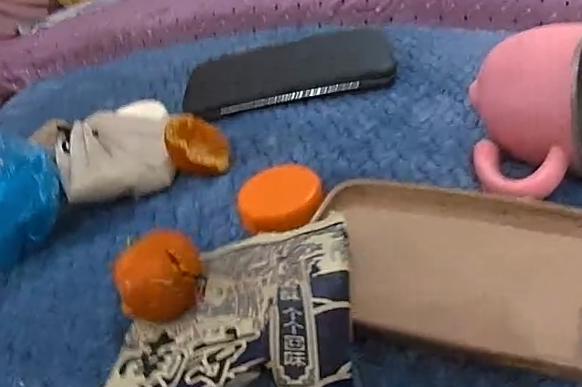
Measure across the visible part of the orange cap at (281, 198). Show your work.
Real size ≈ 3.9 cm
Opposite edges: (238, 209), (322, 188)
Size in pixels = √((322 - 238)² + (209 - 188)²) = 87 px
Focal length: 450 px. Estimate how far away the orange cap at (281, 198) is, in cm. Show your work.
Depth = focal length × real size / size in pixels = 450 × 3.9 / 87 = 20.2 cm
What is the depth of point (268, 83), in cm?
30.1
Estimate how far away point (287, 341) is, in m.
0.13
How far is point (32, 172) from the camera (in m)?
0.20
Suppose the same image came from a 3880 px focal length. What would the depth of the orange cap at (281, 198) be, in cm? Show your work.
Depth = focal length × real size / size in pixels = 3880 × 3.9 / 87 = 173.9 cm
